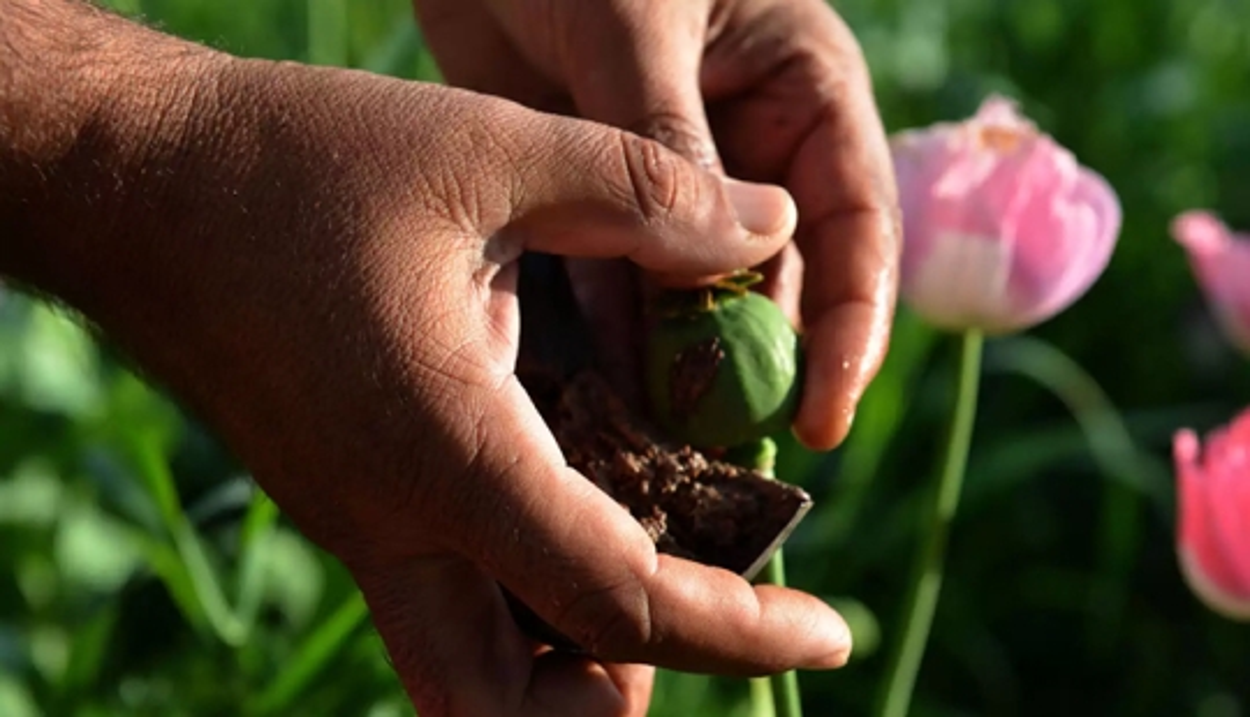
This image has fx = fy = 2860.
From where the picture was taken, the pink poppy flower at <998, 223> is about 72.0 cm away.
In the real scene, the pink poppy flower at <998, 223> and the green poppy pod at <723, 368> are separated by 14.8 cm, point to point.
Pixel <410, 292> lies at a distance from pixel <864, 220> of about 15.9 cm.
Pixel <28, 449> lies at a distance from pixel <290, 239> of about 34.6 cm.
